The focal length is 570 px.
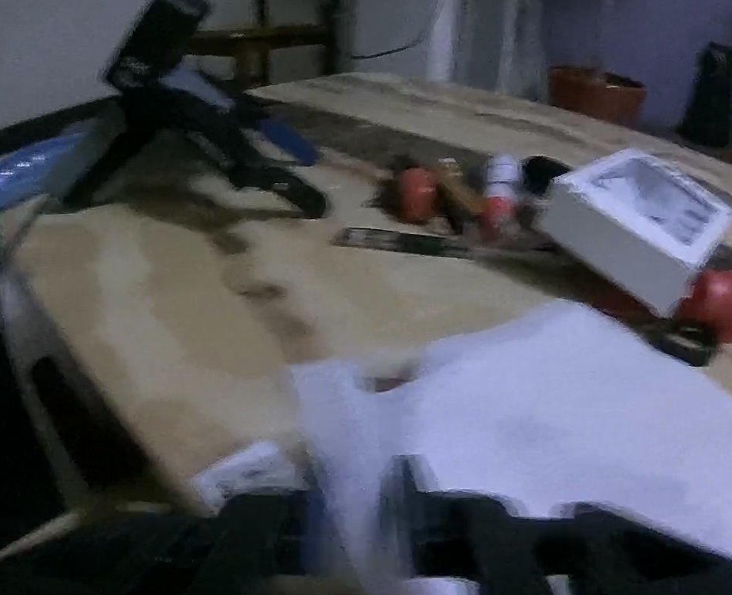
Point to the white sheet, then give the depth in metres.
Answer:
(634, 444), 0.213 metres

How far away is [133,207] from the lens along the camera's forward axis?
16.17 inches

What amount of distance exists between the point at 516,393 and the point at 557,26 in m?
1.57

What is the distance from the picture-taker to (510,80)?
4.524 feet

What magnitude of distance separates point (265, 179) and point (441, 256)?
11.9 centimetres

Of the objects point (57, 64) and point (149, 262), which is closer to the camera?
point (149, 262)

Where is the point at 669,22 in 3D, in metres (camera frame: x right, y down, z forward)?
(0.833, -0.772, 1.298)

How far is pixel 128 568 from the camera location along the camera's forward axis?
0.214 ft

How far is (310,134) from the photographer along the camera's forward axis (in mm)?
574

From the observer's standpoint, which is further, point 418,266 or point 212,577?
point 418,266

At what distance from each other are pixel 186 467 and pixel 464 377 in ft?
0.40

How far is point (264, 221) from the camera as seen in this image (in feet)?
1.27

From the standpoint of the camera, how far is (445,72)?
1.44 meters

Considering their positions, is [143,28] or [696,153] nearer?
[143,28]

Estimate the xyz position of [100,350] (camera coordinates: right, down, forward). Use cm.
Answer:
(-13.2, 2.5, 26.3)

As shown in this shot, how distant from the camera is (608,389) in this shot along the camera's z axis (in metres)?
0.24

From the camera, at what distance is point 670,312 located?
0.878ft

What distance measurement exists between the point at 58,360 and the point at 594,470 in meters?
0.27
